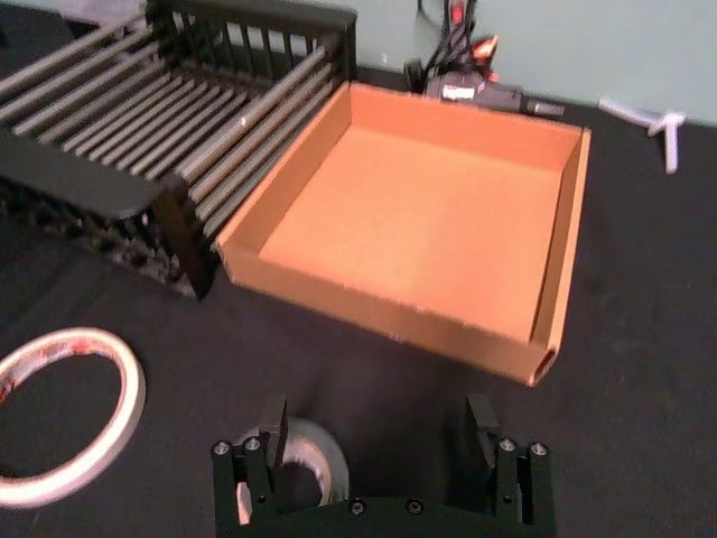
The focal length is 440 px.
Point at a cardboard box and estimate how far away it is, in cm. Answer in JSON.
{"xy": [417, 219], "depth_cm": 32.9}
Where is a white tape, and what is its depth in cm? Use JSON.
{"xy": [38, 490], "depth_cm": 20.7}
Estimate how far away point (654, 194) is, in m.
0.34
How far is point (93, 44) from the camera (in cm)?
37.2
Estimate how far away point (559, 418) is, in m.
0.23
